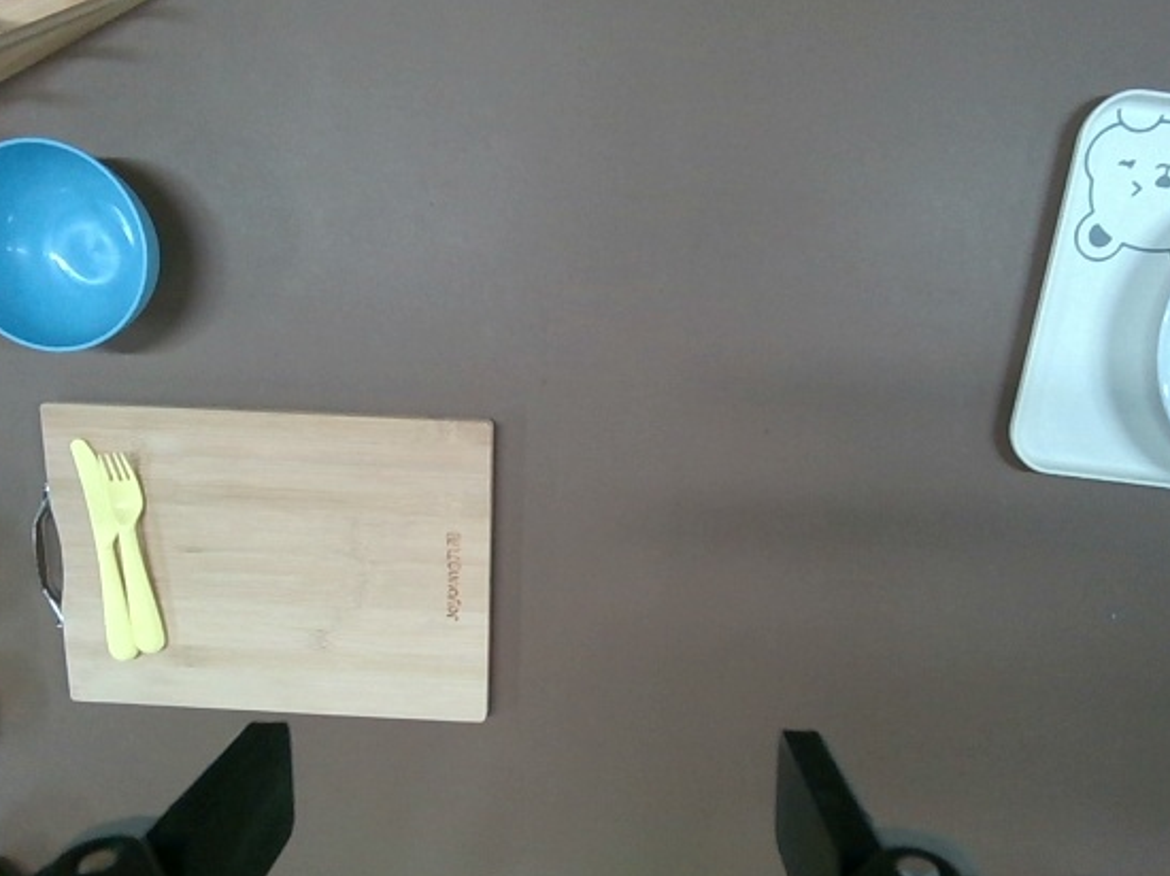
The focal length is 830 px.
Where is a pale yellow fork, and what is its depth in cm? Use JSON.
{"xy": [124, 487], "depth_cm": 60.5}
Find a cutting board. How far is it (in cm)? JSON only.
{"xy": [318, 545], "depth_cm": 61.6}
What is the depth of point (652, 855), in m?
0.681
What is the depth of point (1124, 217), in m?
0.573
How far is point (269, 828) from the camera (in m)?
0.143
